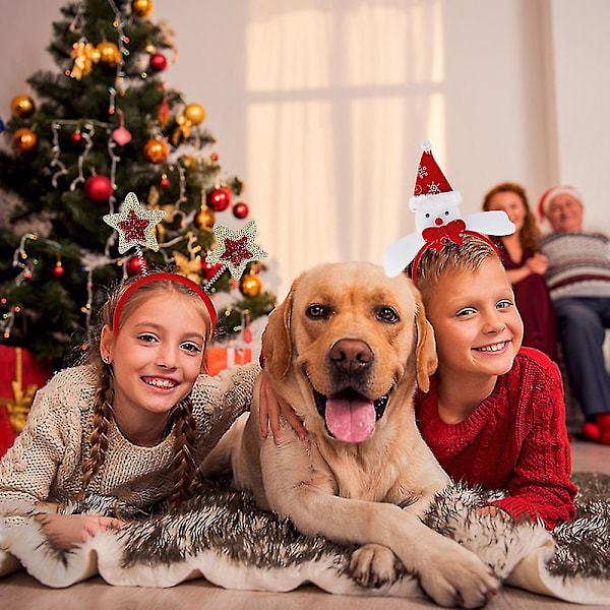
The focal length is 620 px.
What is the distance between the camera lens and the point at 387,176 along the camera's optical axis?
5.49 metres

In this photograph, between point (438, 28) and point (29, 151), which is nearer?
point (29, 151)

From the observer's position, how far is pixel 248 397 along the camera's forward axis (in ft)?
6.61

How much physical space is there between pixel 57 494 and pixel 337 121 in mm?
4527

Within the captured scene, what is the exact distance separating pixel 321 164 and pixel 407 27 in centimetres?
144

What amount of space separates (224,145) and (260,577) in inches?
188

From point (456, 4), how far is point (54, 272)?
4252 millimetres

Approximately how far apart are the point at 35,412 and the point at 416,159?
4.51 meters

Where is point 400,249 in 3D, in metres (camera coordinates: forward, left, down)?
(1.57, -0.24, -0.14)

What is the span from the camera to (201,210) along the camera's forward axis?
12.4 feet

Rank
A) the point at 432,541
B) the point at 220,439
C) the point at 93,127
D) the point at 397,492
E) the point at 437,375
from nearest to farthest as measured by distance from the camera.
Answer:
the point at 432,541, the point at 397,492, the point at 437,375, the point at 220,439, the point at 93,127

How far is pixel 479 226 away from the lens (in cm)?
162

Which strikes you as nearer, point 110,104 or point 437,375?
point 437,375

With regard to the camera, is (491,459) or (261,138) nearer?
(491,459)

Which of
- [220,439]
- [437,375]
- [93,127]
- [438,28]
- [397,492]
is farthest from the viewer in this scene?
[438,28]

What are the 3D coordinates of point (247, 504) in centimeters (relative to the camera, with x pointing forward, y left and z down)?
(167, 15, 54)

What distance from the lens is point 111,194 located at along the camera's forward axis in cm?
344

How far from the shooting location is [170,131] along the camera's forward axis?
388cm

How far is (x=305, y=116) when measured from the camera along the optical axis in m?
5.55

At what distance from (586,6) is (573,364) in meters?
3.04

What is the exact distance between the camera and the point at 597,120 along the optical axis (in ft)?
16.6

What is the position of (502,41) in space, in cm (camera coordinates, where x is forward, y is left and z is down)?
(544, -174, -232)

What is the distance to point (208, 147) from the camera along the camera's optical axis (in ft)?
16.9
